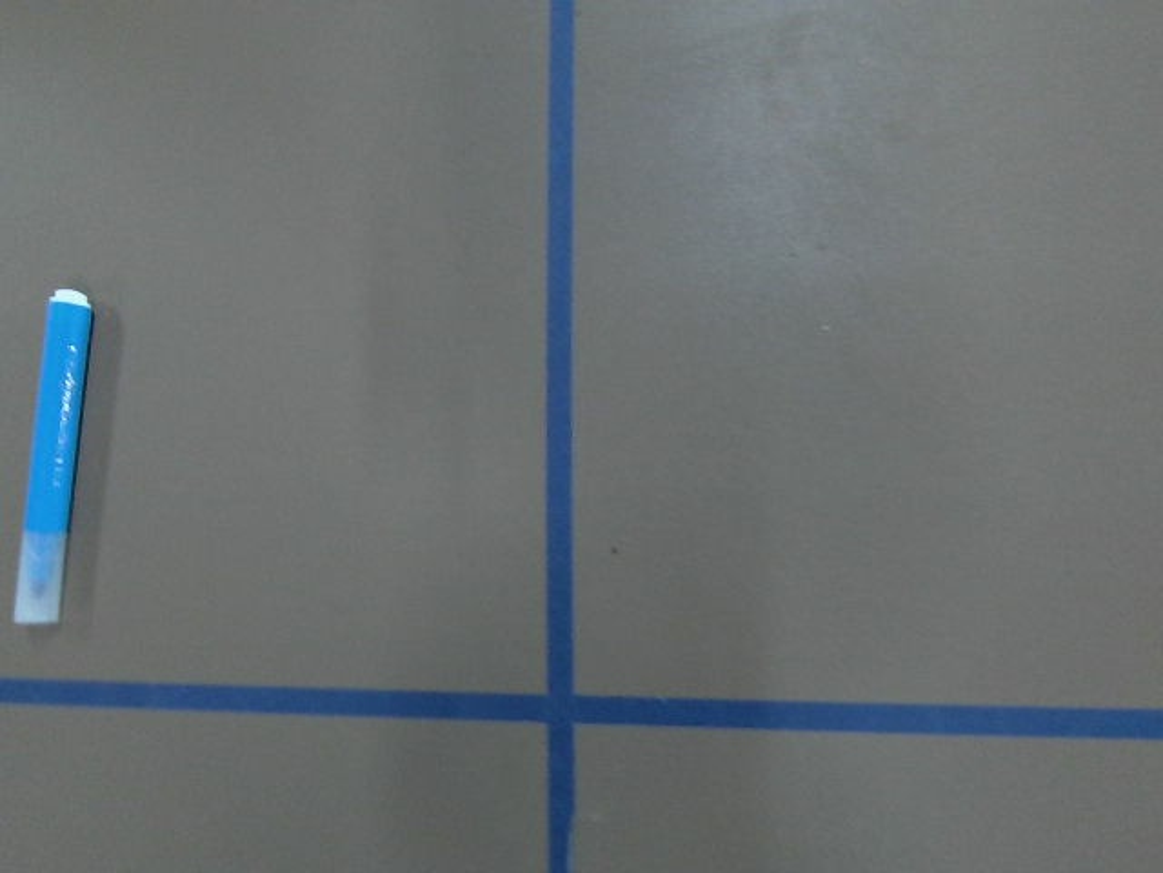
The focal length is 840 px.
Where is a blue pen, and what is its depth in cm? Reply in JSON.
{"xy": [69, 313], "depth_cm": 34.3}
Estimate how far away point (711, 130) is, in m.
0.330
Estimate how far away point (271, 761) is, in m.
0.322
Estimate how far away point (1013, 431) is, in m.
0.303
